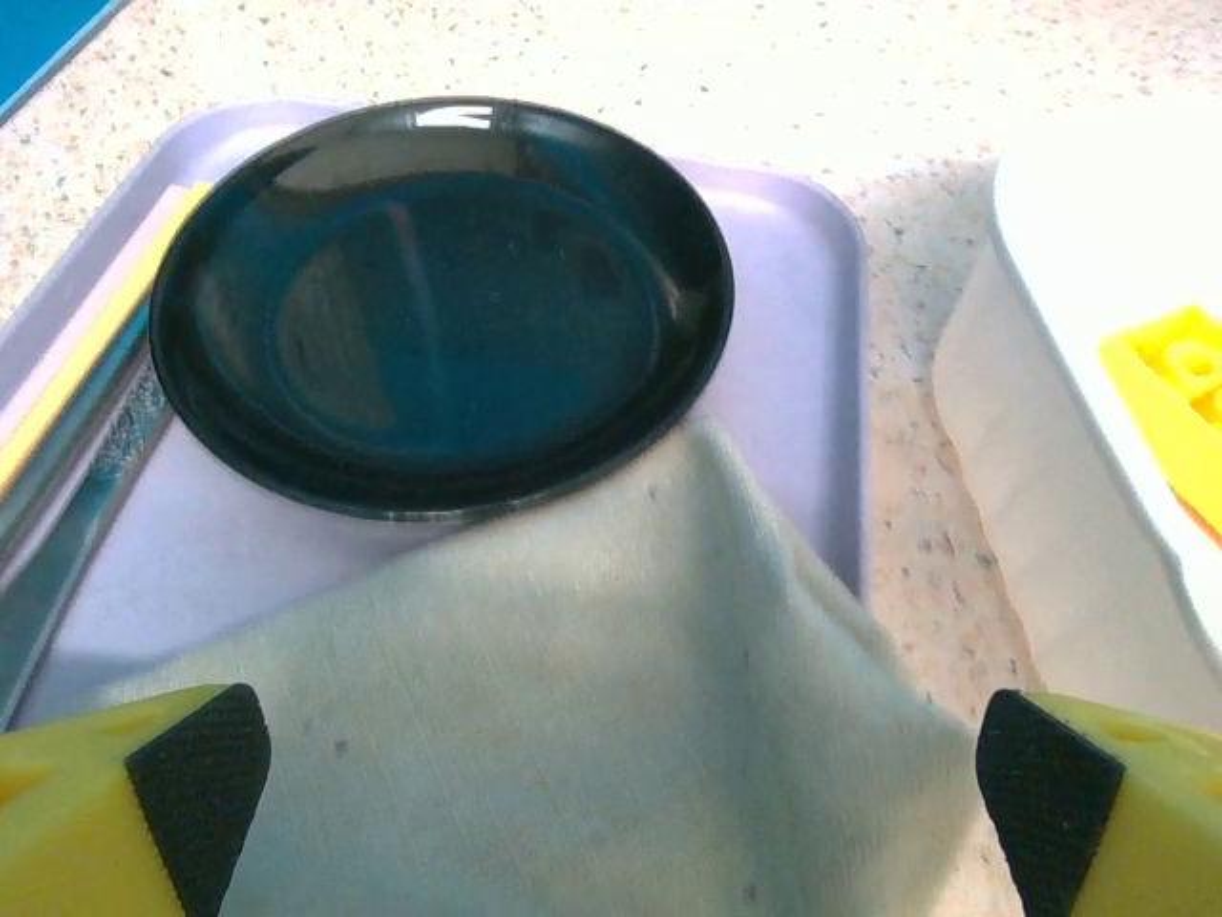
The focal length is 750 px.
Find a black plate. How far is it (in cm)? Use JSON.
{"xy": [442, 308], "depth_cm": 20.8}
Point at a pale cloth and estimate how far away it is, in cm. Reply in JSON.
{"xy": [575, 709], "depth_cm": 15.0}
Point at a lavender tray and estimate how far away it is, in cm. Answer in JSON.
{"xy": [812, 402], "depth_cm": 20.2}
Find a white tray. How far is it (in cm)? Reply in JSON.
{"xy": [1070, 365], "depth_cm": 13.2}
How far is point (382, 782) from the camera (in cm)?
14.1
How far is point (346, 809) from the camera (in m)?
0.138
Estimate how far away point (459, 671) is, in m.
0.151
